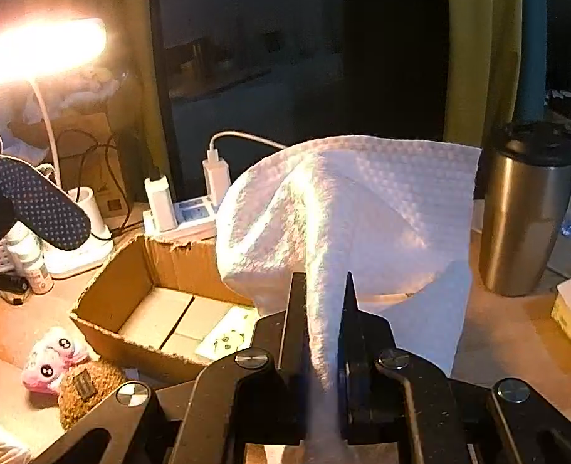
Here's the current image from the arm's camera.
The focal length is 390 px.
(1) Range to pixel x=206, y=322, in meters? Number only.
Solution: 0.368
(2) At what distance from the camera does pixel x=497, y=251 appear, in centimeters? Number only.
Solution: 33.6
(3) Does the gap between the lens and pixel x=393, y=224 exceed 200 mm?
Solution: No.
